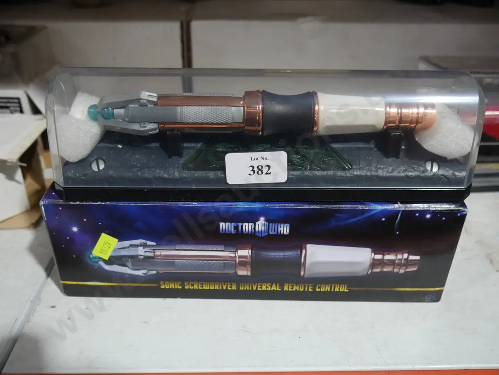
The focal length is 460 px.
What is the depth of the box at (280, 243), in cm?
33.6
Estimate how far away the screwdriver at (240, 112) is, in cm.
29.4
